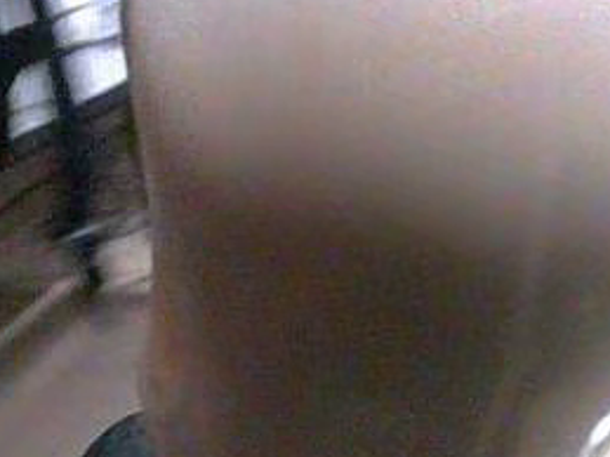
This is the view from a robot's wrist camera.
how far point (472,184) from point (396,305)
Measure in inches. Answer: ~0.3in
From where this photo was taken, how far away is point (597,69)? Measure in inches. Answer: ~2.2in
I need to know: is point (396,194) over 5.1in from the camera? Answer: nope
Distance of point (5,151) from the lens? Measure in inches. Answer: ~25.0in
What is the distance between point (5,151) and point (269,15), measured point to point? Measure in inches. Answer: ~24.1in
Give me the direct distance from point (396,194) to point (415,38). Measure in inches. Answer: ~0.3in
depth of point (415,38)
Measure in inches. Answer: ~2.2in
